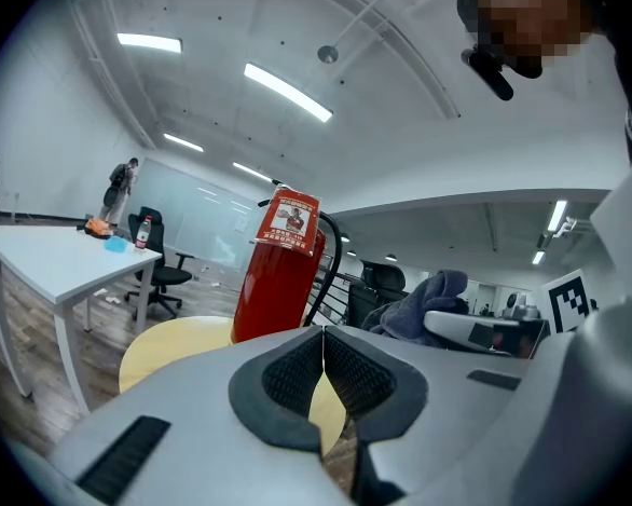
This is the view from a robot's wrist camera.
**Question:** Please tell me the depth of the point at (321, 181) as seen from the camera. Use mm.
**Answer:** 4314 millimetres

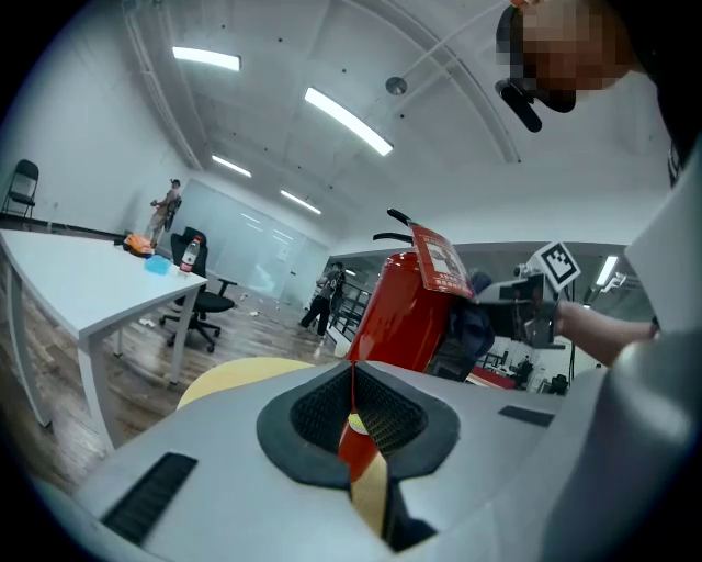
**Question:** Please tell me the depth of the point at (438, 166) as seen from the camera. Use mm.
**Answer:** 2408 millimetres

